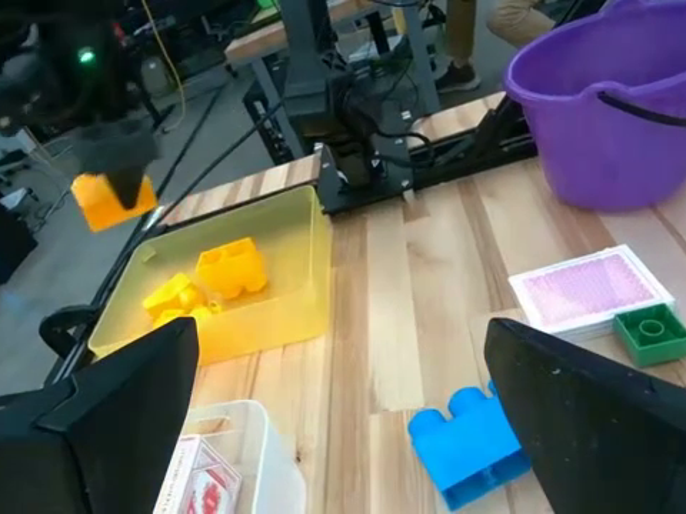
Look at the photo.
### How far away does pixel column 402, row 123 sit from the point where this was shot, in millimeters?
The depth is 666 millimeters.

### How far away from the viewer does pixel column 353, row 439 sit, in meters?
Somewhere near 0.356 meters.

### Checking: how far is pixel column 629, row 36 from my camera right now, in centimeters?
43.4 centimeters, roughly.

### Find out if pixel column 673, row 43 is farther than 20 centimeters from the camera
Yes

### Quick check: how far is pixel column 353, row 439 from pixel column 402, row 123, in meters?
It comes to 0.459 meters.

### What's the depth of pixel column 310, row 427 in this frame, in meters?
Maybe 0.376 meters.

